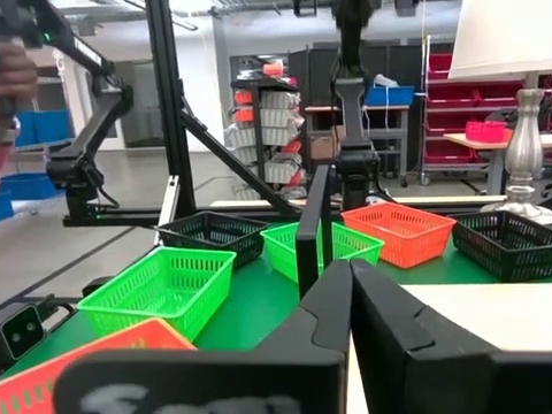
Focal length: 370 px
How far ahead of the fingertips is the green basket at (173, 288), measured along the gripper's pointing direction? About 33.4 cm
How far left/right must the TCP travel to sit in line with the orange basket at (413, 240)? 12.9 cm to the right
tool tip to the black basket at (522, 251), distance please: About 43.2 cm
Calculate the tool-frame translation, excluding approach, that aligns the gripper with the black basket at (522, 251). 25.0 cm to the right / 15.4 cm down
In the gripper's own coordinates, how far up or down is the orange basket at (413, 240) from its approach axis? 16.6 cm down
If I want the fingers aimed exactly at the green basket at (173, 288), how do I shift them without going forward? 19.7 cm to the left / 21.7 cm down
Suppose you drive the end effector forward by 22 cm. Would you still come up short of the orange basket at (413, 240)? Yes
